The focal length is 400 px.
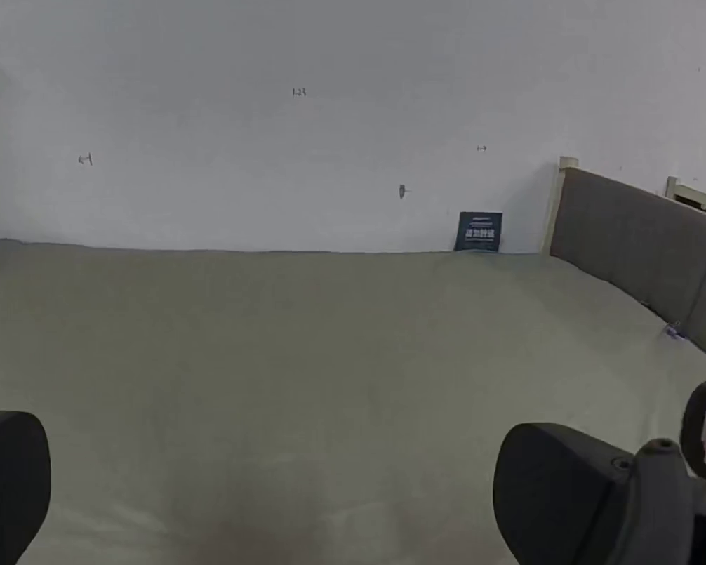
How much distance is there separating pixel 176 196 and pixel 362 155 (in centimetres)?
56.8

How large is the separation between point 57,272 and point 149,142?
1.489ft

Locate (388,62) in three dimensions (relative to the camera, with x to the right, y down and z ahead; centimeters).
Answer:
(12.5, -63.5, 104.7)

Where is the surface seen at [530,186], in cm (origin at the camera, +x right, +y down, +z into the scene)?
(64.9, -32.3, 132.9)

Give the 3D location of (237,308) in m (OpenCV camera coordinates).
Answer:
(-0.239, 0.057, 0.807)

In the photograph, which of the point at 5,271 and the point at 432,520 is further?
the point at 5,271

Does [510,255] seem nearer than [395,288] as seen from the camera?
No

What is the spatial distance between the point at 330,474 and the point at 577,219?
3.765 feet

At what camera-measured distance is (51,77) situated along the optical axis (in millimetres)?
809

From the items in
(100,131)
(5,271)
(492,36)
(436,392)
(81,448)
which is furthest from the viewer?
(492,36)

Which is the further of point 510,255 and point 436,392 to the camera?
point 510,255

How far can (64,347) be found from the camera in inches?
22.33

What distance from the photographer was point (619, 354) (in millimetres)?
739

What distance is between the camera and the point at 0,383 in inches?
17.49

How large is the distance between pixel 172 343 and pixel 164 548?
1.299 feet

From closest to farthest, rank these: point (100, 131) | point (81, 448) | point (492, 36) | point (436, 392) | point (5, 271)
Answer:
1. point (81, 448)
2. point (436, 392)
3. point (5, 271)
4. point (100, 131)
5. point (492, 36)

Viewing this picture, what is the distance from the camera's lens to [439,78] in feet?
3.612

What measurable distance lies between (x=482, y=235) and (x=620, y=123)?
2.619ft

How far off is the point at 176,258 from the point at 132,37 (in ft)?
2.138

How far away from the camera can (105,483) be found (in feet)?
1.212

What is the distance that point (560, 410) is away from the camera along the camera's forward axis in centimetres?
60.0

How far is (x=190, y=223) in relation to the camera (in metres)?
1.104

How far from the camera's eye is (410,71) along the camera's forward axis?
1.074m
